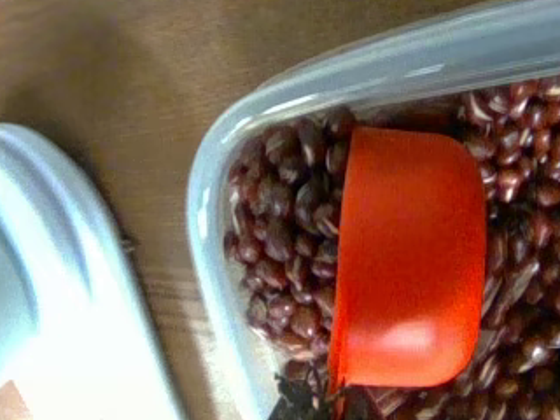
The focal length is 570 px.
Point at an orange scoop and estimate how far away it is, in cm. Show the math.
Position in the image: (413, 202)
Endpoints: (401, 386), (422, 133)
Size in pixels = √((422 − 401)² + (386 − 133)²) = 254 px
Physical size ≈ 4.9 cm
Distance = focal length × physical size / size in pixels = 570 × 4.9 / 254 = 11.0 cm
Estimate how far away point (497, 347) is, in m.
0.13
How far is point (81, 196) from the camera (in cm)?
27.8
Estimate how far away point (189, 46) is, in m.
0.23
